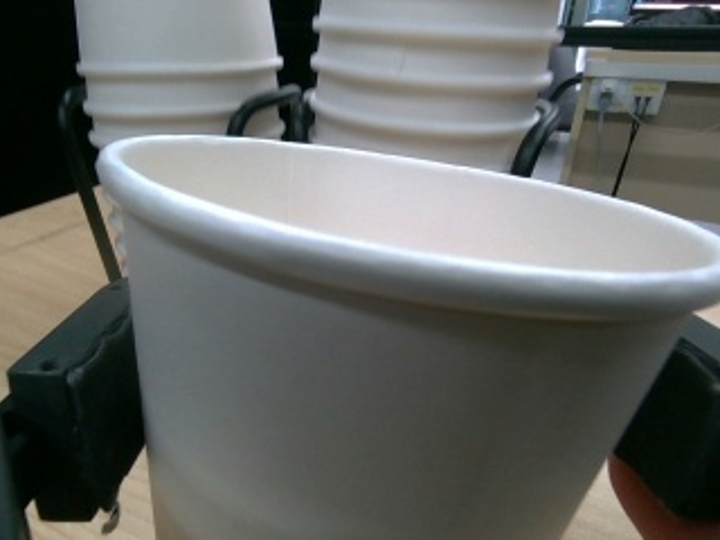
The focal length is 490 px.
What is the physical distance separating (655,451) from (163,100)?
0.182 metres

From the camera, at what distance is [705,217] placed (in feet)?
4.608

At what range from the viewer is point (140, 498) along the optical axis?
0.174 meters

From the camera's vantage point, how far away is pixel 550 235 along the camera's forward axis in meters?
0.098

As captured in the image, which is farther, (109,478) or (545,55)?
(545,55)

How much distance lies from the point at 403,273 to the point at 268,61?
0.185m

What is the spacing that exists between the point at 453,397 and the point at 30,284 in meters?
0.351

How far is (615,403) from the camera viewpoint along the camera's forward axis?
0.177 feet

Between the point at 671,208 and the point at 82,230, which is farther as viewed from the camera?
the point at 671,208

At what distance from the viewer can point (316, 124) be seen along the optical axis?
18.3 cm

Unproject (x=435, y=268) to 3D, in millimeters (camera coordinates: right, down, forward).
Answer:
(6, 0, 40)

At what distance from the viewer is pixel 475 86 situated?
14.9 centimetres

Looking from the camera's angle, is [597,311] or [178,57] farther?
[178,57]

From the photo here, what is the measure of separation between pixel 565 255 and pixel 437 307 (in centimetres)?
6.3

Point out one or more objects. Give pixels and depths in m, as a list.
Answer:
- cup [390,381]: 0.045 m

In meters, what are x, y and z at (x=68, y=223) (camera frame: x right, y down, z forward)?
(-0.253, -0.040, 0.405)

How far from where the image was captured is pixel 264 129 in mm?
197

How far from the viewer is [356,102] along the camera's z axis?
0.160 meters
